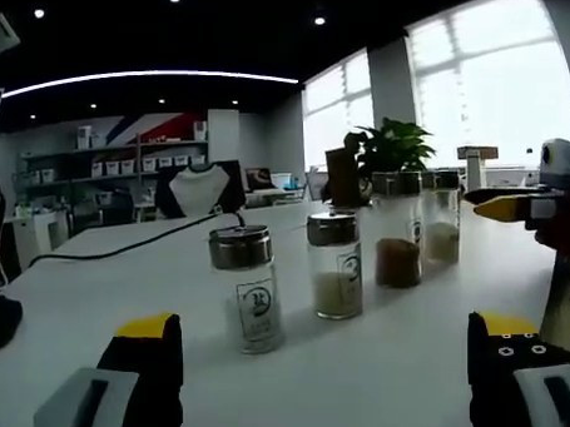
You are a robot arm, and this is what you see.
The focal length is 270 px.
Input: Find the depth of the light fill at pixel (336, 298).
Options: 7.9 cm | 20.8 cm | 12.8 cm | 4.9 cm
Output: 20.8 cm
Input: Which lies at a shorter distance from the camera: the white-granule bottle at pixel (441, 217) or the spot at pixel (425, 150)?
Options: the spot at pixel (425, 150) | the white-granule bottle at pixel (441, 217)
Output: the white-granule bottle at pixel (441, 217)
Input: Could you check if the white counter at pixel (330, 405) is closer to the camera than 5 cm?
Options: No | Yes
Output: No
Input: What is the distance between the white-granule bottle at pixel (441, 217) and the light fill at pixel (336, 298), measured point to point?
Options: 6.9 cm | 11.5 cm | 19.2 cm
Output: 19.2 cm
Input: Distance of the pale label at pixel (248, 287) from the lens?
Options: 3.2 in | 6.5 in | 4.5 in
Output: 6.5 in
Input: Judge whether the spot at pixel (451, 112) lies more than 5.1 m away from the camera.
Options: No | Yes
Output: No
